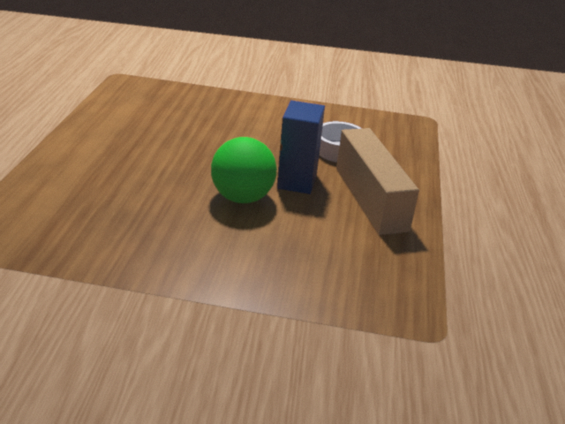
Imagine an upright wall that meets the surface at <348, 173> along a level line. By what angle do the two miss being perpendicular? 90°.
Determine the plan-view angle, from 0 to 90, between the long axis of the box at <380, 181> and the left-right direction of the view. 75°.
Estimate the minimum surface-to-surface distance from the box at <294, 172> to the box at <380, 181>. 0.9in.
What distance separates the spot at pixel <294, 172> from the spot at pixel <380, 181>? 3.3in.
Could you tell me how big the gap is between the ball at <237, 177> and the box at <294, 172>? 0.3in.
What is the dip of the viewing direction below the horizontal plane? 34°.
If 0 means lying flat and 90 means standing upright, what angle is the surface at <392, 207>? 90°.
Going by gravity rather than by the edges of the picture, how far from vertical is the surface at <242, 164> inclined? 39°.
